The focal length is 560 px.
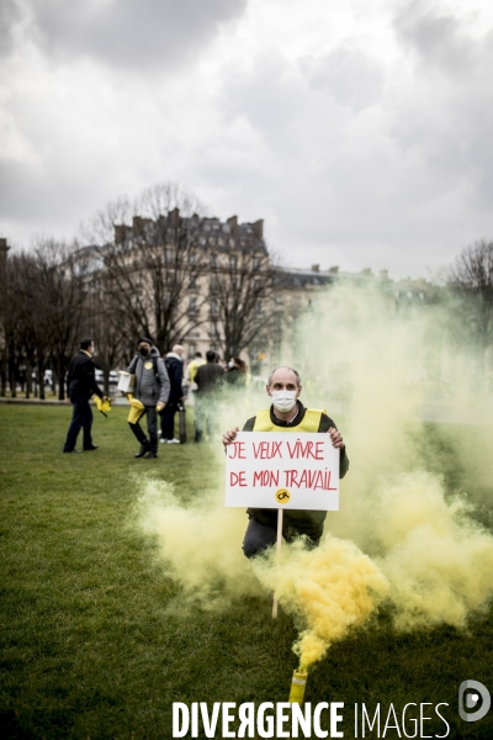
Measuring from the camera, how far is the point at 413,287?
17.0 meters

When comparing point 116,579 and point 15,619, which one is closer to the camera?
point 15,619

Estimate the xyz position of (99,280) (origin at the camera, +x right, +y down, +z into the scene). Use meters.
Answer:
(-8.07, -4.90, 30.52)

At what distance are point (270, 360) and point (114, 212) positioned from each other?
2608cm

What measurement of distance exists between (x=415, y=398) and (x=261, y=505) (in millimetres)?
6364

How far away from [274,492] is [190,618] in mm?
1095

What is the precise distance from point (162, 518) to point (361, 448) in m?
4.51

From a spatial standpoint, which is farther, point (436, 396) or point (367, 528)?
point (436, 396)

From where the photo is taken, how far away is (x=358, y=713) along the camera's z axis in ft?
9.95

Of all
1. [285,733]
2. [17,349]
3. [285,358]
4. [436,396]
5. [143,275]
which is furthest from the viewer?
[285,358]

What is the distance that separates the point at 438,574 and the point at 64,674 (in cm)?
266

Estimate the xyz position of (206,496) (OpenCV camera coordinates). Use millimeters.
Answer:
(-548, 1729, 7625)

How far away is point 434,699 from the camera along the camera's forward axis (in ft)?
10.3

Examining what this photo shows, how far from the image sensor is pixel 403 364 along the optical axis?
34.6 feet

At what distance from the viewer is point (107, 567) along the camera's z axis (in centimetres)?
495

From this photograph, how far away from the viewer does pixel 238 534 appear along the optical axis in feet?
16.9

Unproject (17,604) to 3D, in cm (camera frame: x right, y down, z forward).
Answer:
(-172, 177, 419)

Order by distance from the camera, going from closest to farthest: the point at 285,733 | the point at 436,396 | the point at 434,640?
the point at 285,733 → the point at 434,640 → the point at 436,396

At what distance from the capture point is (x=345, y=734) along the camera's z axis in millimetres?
2896

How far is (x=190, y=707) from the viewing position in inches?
120

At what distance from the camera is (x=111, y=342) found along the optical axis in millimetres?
36531

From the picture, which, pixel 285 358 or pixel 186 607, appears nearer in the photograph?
pixel 186 607

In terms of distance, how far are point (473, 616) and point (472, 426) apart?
11692 mm
